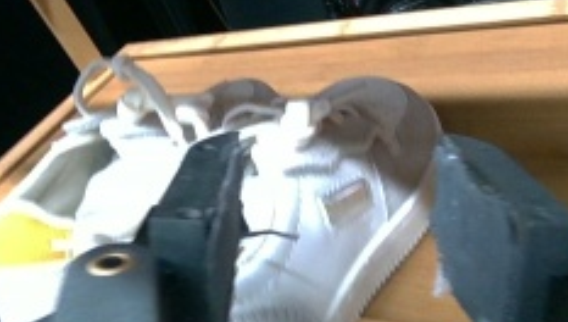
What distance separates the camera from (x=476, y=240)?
2.99 inches

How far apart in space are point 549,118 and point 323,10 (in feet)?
5.480

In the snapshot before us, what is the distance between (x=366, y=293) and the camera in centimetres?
16.5

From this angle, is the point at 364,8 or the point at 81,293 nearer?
the point at 81,293

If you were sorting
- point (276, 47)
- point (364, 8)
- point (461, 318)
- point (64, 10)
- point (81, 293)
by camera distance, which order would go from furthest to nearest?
point (364, 8) > point (64, 10) > point (276, 47) > point (461, 318) > point (81, 293)

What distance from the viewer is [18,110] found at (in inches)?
48.37

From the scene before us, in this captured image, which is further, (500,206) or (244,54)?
(244,54)

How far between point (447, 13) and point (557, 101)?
0.103m

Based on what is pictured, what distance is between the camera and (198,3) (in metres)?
1.621

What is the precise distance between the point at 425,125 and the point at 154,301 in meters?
0.146

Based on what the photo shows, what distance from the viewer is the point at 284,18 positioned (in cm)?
179.1

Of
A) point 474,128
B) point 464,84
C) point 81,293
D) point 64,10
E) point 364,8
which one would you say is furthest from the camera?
point 364,8

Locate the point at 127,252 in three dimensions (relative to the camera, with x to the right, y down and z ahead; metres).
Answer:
(-0.021, 0.012, 0.072)

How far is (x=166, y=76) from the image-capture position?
0.382 metres

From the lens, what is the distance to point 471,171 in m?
0.079

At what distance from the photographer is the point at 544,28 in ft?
0.868

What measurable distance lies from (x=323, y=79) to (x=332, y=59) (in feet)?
0.062

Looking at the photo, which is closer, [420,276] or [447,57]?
[420,276]

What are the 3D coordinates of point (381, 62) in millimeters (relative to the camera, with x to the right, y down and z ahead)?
(55, -55, 295)

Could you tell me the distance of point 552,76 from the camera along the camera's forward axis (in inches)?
9.22

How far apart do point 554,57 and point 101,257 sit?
0.238 meters

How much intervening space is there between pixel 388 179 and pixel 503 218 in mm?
104

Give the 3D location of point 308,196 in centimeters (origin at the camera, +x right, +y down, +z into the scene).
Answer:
(0.7, 1.0, 15.9)
